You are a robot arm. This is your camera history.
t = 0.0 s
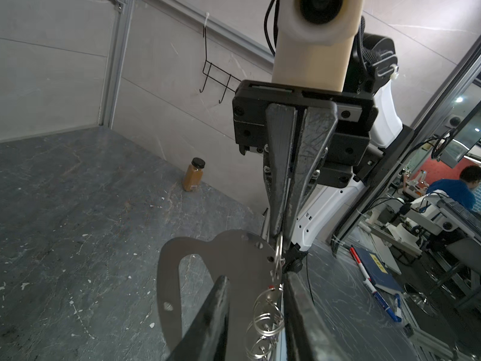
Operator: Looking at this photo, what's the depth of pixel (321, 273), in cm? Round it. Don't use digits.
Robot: sixty-five centimetres
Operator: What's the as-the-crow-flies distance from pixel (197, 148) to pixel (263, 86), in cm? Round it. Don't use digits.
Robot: seventy-one centimetres
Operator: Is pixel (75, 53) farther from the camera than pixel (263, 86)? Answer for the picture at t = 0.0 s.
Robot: yes
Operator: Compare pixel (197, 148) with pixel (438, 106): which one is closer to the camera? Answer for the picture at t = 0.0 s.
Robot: pixel (438, 106)
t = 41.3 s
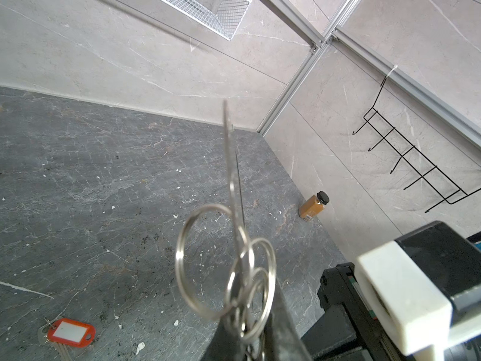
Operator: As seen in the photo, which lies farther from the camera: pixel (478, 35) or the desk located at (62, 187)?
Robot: pixel (478, 35)
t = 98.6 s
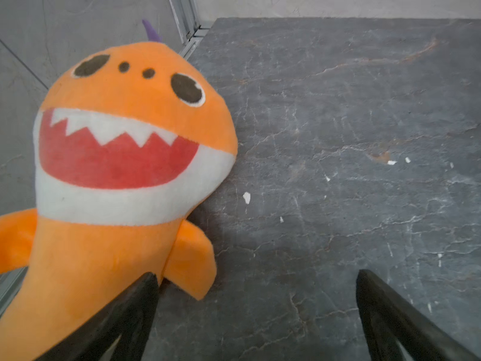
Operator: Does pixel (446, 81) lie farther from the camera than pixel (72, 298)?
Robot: yes
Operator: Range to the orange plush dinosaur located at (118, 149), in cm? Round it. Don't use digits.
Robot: eleven centimetres
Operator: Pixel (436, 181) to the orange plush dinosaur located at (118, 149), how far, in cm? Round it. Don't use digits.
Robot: twenty-two centimetres
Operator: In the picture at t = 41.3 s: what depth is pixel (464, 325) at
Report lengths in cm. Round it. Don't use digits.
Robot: eight centimetres
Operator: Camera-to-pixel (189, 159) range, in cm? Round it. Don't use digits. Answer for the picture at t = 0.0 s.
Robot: eighty-five centimetres
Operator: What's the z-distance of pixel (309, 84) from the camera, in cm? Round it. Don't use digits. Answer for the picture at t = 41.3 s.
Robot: eighty centimetres
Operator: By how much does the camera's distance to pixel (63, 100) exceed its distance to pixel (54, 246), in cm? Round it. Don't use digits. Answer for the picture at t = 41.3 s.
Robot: sixteen centimetres
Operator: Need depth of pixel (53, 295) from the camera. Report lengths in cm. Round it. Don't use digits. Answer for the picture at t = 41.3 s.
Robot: twenty-nine centimetres
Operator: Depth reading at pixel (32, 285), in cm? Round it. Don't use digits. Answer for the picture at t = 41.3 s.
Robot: twenty-nine centimetres
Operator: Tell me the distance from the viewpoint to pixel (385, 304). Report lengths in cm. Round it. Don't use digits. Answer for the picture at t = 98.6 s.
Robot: seven centimetres
